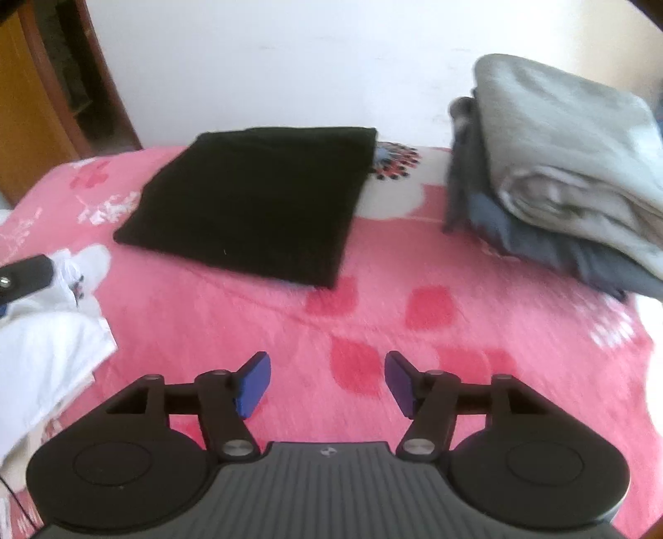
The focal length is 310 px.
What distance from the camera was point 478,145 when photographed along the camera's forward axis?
8.12 inches

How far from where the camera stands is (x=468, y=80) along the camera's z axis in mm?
786

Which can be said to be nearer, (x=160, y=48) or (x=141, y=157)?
(x=141, y=157)

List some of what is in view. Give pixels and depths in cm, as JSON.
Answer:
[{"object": "pink floral bed blanket", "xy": [414, 332], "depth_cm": 26.6}, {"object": "black fabric garment", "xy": [253, 199], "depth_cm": 32.1}]

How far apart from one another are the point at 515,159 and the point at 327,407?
0.24m

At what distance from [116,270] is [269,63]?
982 millimetres

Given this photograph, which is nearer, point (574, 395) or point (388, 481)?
point (388, 481)

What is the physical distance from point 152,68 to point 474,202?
1494mm

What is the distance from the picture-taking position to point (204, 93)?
1063 mm

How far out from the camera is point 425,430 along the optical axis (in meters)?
0.06

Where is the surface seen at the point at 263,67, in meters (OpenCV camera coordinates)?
(-0.251, -0.800, 0.929)

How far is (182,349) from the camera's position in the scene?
0.906 ft

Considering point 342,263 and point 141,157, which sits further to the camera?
point 141,157

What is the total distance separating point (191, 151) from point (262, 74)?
82.0 centimetres

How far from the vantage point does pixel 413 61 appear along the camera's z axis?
0.79 metres

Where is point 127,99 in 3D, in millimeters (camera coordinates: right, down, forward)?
(-1053, -938, 1123)

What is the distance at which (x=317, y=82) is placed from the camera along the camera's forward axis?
95.0 centimetres

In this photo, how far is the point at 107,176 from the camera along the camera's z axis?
0.47m
